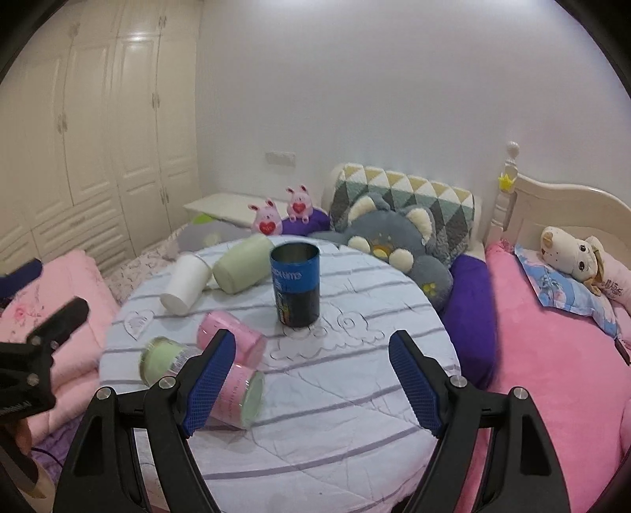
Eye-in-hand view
Input: If the wrist camera were aimed at the blue cup at <305, 278>, which way should it pan to aim at the white cup at <191, 275>, left or right?
A: left B: right
Output: A
Input: Which side of the blue cup at <305, 278> needs a block so the white cup at <191, 275> can't slide sideways into it, right or left, from the camera's view?
A: left B: right
Output: A
